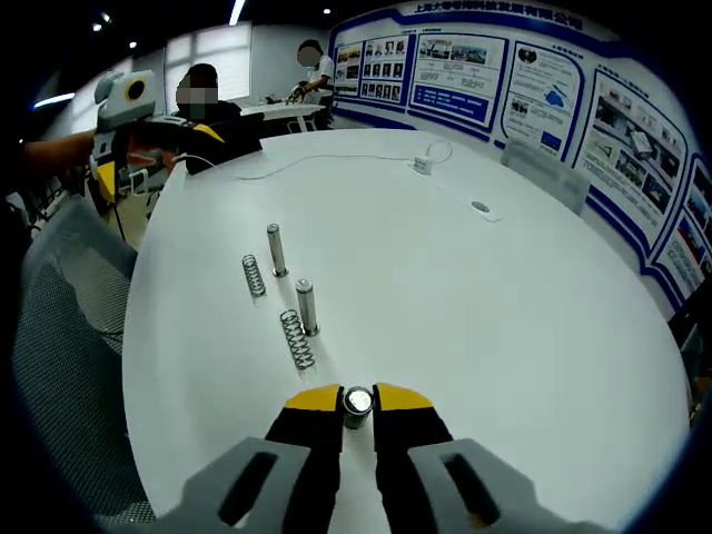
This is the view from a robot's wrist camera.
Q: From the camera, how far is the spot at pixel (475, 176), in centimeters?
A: roughly 56.1 centimeters
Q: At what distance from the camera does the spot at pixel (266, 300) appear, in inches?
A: roughly 8.3 inches
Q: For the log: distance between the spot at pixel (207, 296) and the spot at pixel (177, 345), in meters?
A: roughly 0.063 meters
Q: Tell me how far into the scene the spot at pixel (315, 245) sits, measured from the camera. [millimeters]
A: roughly 275 millimeters
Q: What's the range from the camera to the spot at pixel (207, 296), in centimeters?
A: roughly 20.5 centimeters
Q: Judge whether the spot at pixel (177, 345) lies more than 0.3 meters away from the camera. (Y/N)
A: N
